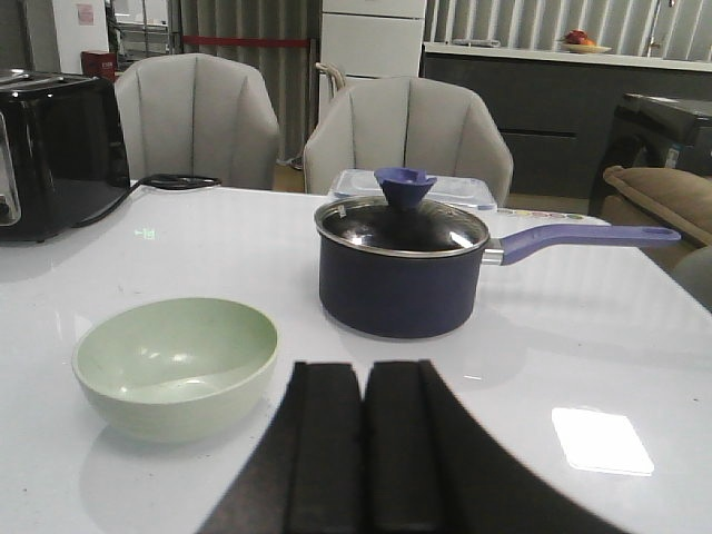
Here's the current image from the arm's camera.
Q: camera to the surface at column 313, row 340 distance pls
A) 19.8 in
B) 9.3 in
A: A
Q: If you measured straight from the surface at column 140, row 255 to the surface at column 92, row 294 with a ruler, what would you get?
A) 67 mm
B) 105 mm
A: B
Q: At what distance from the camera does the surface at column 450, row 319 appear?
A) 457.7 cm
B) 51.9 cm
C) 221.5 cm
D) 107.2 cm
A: B
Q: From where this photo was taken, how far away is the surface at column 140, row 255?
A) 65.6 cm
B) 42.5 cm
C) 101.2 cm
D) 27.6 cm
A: A
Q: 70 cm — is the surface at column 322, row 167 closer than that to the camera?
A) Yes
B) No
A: B
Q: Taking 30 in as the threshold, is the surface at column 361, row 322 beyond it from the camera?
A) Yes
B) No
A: B
